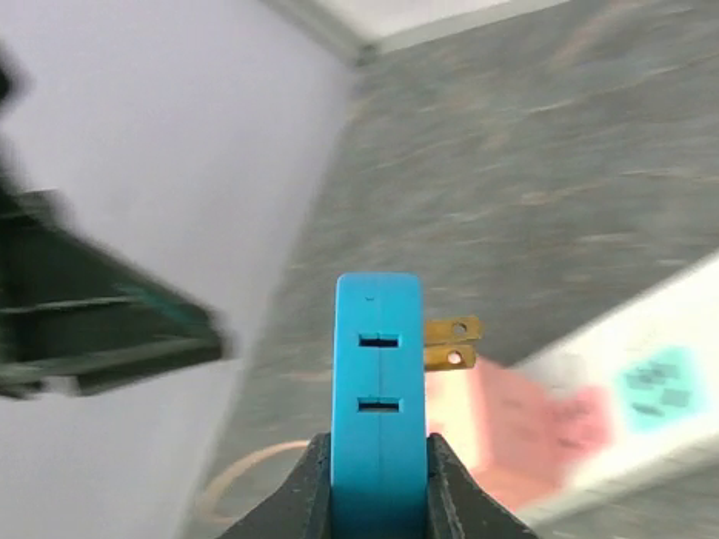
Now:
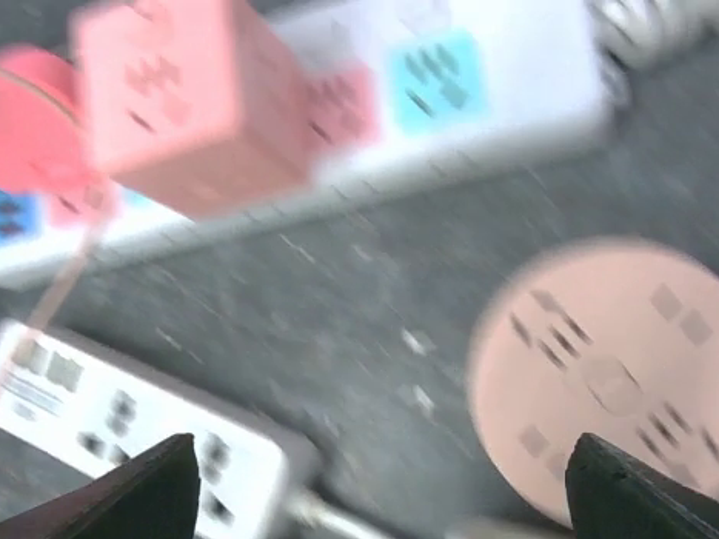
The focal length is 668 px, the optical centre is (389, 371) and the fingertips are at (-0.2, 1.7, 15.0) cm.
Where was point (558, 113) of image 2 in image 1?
out of view
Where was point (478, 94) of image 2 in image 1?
[698, 392]
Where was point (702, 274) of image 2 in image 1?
out of view
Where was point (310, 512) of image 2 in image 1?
out of view
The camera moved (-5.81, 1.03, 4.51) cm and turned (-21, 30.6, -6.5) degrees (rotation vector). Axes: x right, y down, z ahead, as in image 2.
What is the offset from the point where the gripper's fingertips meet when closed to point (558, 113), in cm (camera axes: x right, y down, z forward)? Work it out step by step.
Same point in image 1: out of view, so can't triangulate
Depth by eye ≈ 24.1 cm
Right of the camera = (x - centre x) · depth / focal length = (558 - 389) · 24.1 / 668 = 6.1 cm
Down from the camera = (y - centre y) · depth / focal length = (113 - 371) · 24.1 / 668 = -9.3 cm
Offset = (right, down, depth) - fingertips = (6.1, -9.3, 24.1) - (-0.2, 1.7, 15.0) = (6.3, -11.0, 9.1) cm
Between the fingers? no
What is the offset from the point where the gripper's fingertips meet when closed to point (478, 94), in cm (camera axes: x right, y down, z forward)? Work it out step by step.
Same point in image 1: (698, 392)
Lens distortion: small
Without the rotation = (698, 392) rotated by (21, -30.6, 6.5) degrees = (334, 157)
Parallax in x = 334 - 478 = -144 px
Pixels from centre = 334 - 389 = -55 px
Depth = (focal length · move right - pixels from centre · move ahead) / parallax = (668 · (-5.81) - (-55) · 4.51) / (-144) = (-3881.08 - (-248.05)) / (-144) = -3633.03 / (-144) = 25.2 cm
Right of the camera = (x - centre x) · depth / focal length = (478 - 389) · 25.2 / 668 = 3.4 cm
Down from the camera = (y - centre y) · depth / focal length = (94 - 371) · 25.2 / 668 = -10.4 cm
Offset = (right, down, depth) - fingertips = (3.4, -10.4, 25.2) - (-0.2, 1.7, 15.0) = (3.6, -12.1, 10.2) cm
Between the fingers? no
